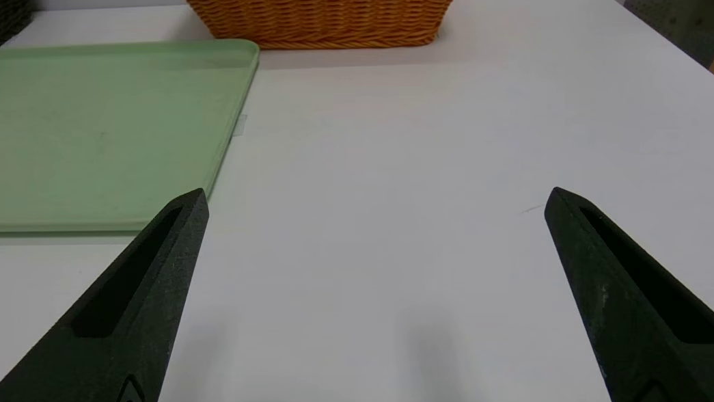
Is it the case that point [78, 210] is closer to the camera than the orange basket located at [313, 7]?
yep
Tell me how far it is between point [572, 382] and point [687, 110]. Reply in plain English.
Roughly 27.3cm.
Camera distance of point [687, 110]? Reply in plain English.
It's 35.2cm away.
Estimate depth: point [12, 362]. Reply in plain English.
Looks like 19.7cm.
